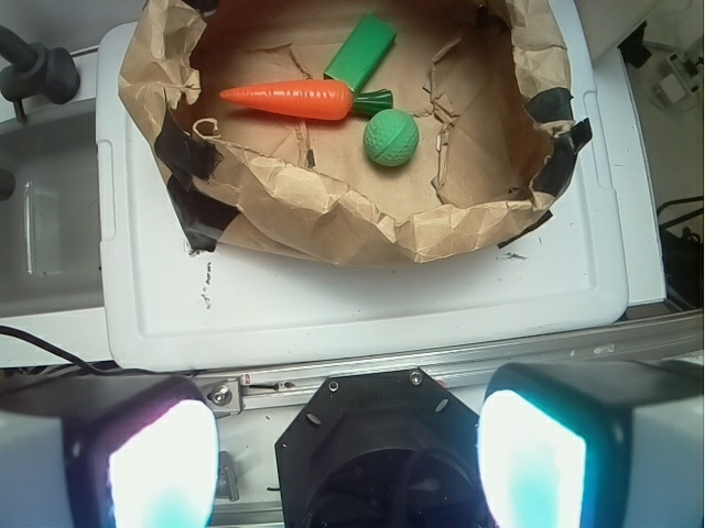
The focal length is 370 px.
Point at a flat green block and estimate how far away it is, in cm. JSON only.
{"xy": [362, 48], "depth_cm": 27.9}
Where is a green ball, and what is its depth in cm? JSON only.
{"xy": [392, 138], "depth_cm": 26.0}
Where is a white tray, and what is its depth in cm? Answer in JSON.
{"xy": [331, 318], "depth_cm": 27.7}
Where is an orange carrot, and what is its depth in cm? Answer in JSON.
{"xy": [291, 99], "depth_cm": 26.4}
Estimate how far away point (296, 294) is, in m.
0.278
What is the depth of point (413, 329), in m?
0.275
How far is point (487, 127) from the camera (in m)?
0.282
